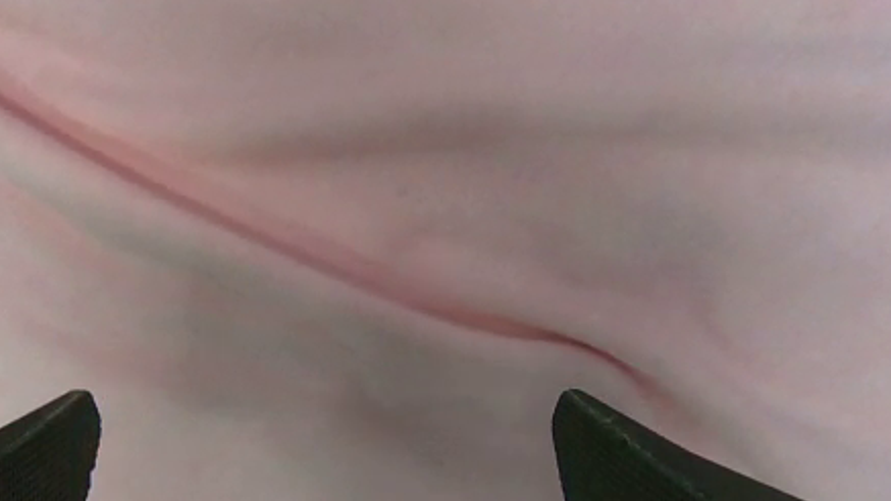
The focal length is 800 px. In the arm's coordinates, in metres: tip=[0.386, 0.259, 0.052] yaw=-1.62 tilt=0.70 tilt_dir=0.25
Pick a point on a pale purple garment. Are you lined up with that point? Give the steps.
Pale purple garment: pixel (618, 82)
Where the gripper would land, going straight down: (362, 359)
Error right in the image ≈ 0.051 m
Error up in the image ≈ 0.061 m
Image right, in the arm's axes = (cos(yaw), sin(yaw)) = (cos(-1.62), sin(-1.62)) = (-0.049, -0.999)
Image up, in the arm's axes = (-sin(yaw), cos(yaw)) = (0.999, -0.049)
Move = error right * image right + error up * image up = 0.051 * (-0.049, -0.999) + 0.061 * (0.999, -0.049) = (0.058, -0.054) m
Goal = tip + move = (0.386, 0.259) + (0.058, -0.054) = (0.444, 0.205) m
Length of the move = sqrt(0.058^2 + (-0.054)^2) = 0.079 m
Lined up (within 0.02 m)? 0.079 >= 0.02, so no
